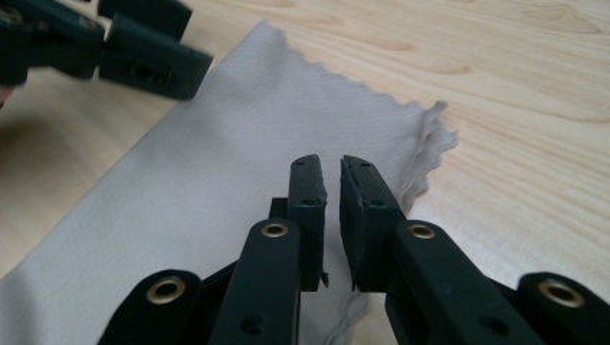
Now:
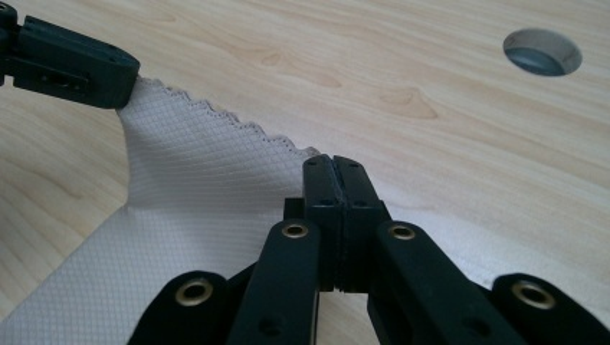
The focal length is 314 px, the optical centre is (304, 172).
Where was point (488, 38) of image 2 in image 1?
out of view
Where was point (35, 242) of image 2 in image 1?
[140, 131]
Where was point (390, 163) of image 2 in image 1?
[547, 75]
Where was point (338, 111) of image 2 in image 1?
[475, 24]
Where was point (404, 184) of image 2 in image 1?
[569, 97]
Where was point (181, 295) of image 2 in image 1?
on the gripper
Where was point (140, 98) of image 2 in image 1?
moved
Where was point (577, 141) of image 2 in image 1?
out of view
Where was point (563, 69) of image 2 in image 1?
out of view
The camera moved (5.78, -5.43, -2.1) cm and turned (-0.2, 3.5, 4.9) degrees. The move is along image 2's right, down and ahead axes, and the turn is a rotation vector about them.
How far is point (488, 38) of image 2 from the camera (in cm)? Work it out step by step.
In image 1: out of view, so can't triangulate
Depth ≈ 23.0 cm
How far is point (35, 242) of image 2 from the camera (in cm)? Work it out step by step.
In image 1: (140, 131)
Lens distortion: small
Corrected for the turn = (140, 131) rotated by (0.2, -3.5, -4.9) degrees = (112, 144)
Disparity in y = 144 - 242 = -98 px
Pixels from centre = 144 - 172 = -28 px
Depth = (focal length · move down - pixels from centre · move ahead) / disparity = (314 · (-5.43) - (-28) · (-2.1)) / (-98) = (-1705.02 - 58.8) / (-98) = -1763.82 / (-98) = 18.0 cm
